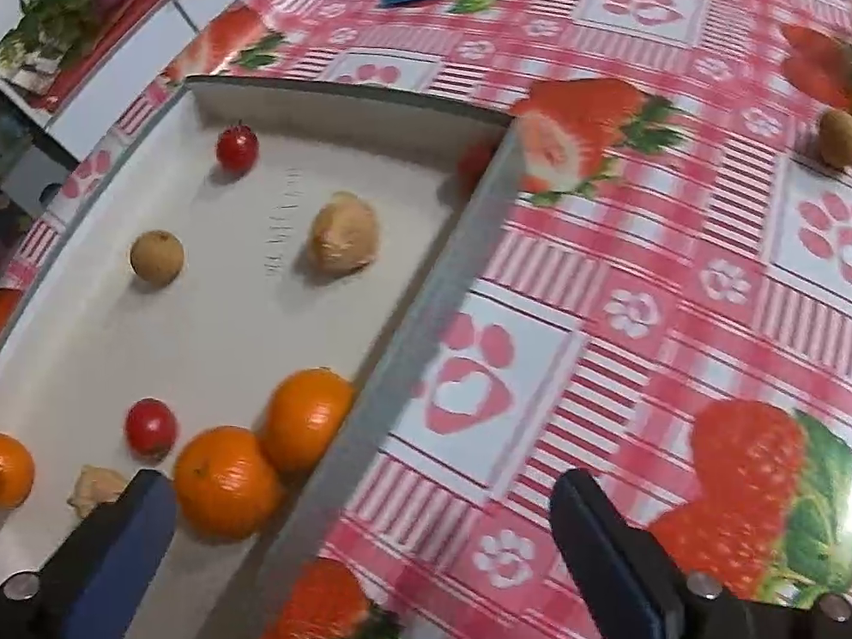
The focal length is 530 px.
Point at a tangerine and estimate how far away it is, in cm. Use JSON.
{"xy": [228, 490], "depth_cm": 16.0}
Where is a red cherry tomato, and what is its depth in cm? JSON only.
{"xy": [152, 429], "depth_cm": 19.6}
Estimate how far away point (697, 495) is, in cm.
13.6
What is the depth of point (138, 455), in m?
0.217
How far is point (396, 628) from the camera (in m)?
0.154
